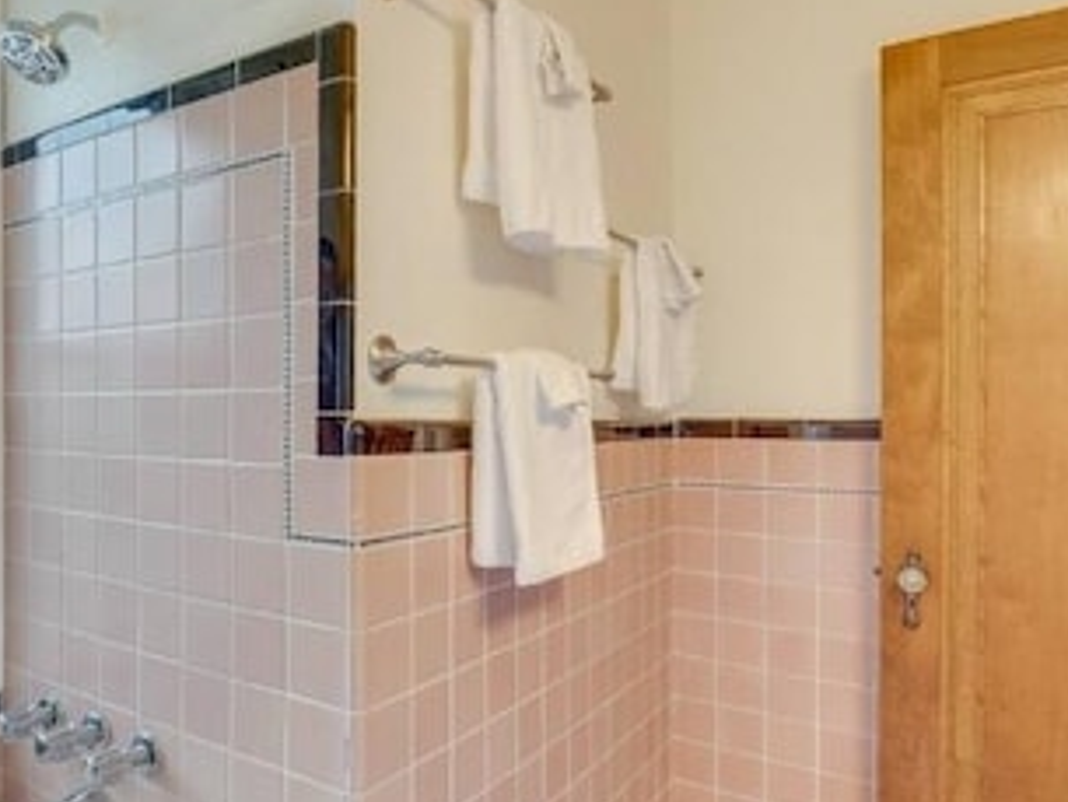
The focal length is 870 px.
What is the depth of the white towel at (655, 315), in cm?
184.8
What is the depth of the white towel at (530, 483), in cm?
136.2
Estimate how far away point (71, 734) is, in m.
1.53
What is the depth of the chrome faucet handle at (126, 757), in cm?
145.3
